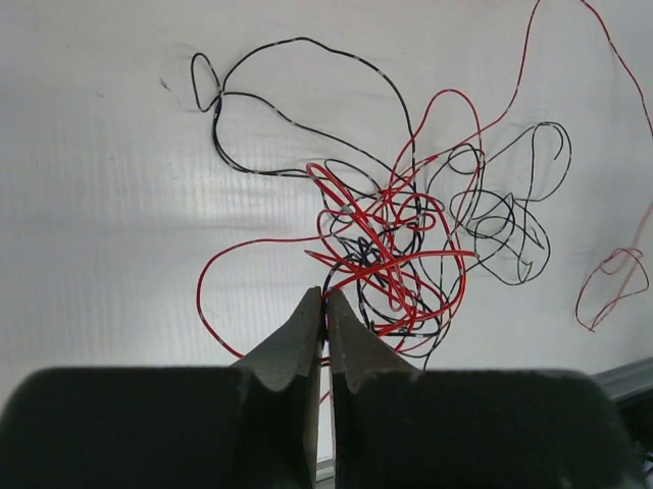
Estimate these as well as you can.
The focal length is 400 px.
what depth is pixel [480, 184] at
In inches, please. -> 12.8 in
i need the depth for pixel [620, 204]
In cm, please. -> 40.7 cm
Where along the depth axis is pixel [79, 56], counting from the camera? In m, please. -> 0.203 m
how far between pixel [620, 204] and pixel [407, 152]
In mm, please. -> 281 mm
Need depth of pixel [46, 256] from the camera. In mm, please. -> 214 mm
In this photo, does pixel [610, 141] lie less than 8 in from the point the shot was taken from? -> No
